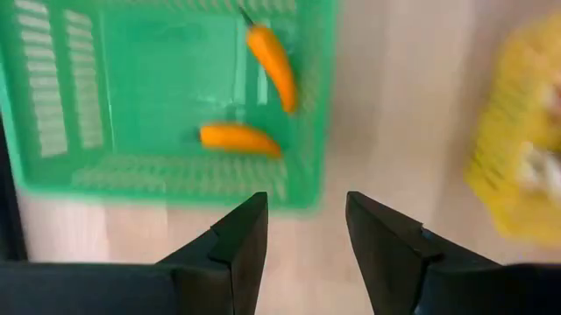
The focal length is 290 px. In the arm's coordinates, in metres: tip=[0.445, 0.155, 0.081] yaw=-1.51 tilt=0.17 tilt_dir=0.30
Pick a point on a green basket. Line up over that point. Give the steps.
Green basket: pixel (166, 96)
Spot straight below the gripper: (306, 189)
Error right in the image ≈ -0.088 m
Error up in the image ≈ 0.045 m
Image right, in the arm's axes = (cos(yaw), sin(yaw)) = (cos(-1.51), sin(-1.51)) = (0.061, -0.998)
Image up, in the arm's axes = (-sin(yaw), cos(yaw)) = (0.998, 0.061)
Move = error right * image right + error up * image up = -0.088 * (0.061, -0.998) + 0.045 * (0.998, 0.061) = (0.040, 0.091) m
Target = tip + move = (0.445, 0.155) + (0.040, 0.091) = (0.485, 0.246) m
Length of the move = sqrt(0.040^2 + 0.091^2) = 0.099 m
Lined up before moving (within 0.02 m)? 0.099 >= 0.02, so no
